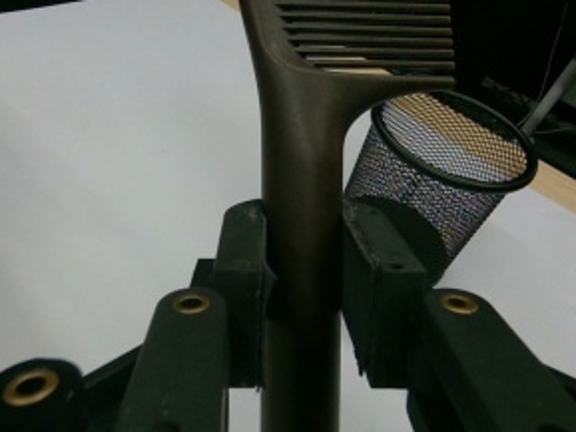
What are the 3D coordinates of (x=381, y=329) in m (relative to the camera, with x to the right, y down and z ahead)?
(0.015, 0.019, 0.073)

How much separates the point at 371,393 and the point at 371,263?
0.598 feet

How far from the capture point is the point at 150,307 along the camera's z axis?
0.23 meters

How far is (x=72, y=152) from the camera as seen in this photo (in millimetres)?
301

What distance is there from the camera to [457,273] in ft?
0.99

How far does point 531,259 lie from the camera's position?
32.5 centimetres

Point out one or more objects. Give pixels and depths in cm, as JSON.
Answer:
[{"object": "comb", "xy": [301, 122], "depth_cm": 7.8}]

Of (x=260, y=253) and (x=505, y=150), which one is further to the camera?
(x=505, y=150)

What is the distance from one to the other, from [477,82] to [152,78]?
1.44 m

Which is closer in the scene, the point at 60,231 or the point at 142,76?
the point at 60,231

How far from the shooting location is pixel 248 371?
74mm

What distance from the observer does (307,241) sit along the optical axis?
0.08 m

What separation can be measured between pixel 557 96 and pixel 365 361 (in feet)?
5.40

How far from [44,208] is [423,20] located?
255 millimetres

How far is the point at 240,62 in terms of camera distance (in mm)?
435

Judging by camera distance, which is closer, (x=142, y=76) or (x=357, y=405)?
(x=357, y=405)

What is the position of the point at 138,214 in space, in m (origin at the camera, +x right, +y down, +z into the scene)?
(-0.097, -0.001, 0.277)

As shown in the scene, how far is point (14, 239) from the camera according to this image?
24.4 cm
